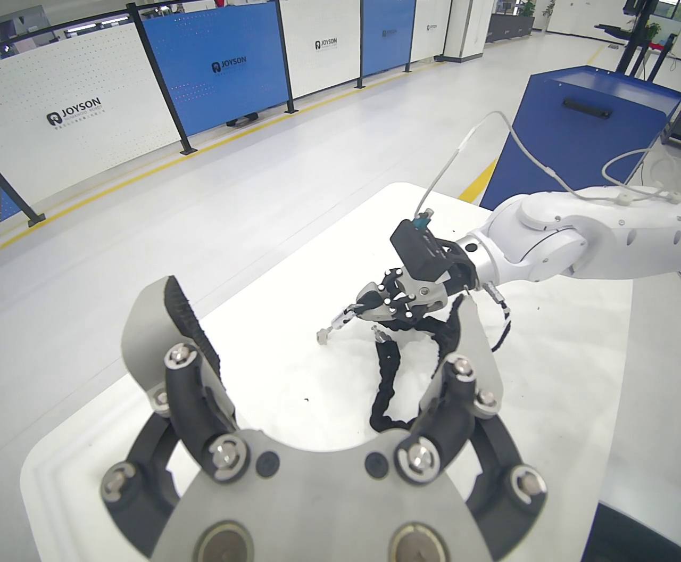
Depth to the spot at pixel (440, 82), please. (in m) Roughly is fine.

3.68 m.

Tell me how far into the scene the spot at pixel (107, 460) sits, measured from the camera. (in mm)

287 mm.

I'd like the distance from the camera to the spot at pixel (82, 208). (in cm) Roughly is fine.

197 cm.

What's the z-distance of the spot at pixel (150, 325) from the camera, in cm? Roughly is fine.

9 cm.

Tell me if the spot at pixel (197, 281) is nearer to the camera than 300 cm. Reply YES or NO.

YES.

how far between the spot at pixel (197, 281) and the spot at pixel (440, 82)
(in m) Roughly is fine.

4.53 m.

